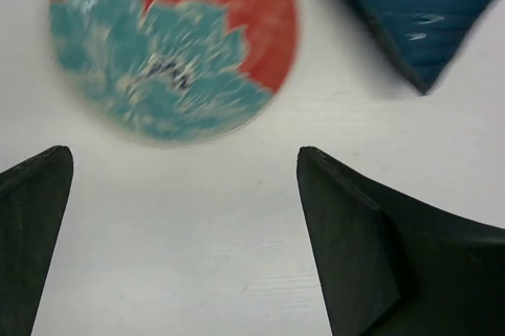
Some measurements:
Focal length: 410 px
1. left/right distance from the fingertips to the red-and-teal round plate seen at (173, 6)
Maybe 0.017 m to the left.
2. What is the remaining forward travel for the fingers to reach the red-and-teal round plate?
The red-and-teal round plate: 0.220 m.
